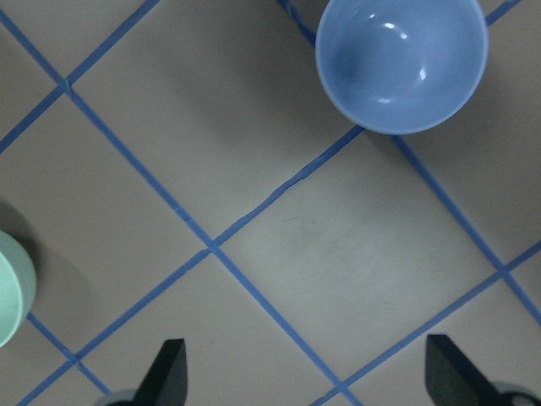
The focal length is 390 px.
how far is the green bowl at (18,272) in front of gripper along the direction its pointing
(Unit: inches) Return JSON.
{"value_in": 9.1}

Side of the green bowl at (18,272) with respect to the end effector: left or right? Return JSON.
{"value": "left"}

